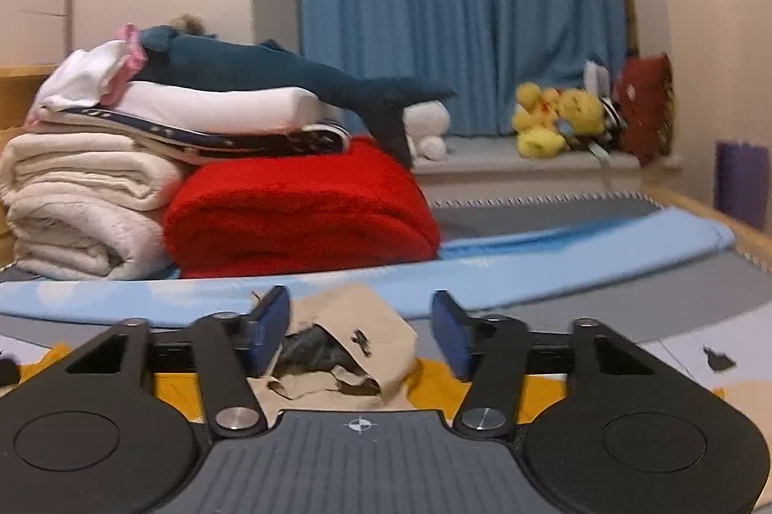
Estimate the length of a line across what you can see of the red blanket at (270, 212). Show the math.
Actual size ≈ 55.7 cm
Edge pixels: (163, 225), (422, 195)
Apparent size = √((422 − 163)² + (225 − 195)²) = 261 px
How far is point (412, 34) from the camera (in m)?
1.87
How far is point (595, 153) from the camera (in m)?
1.28
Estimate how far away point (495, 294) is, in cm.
72.6
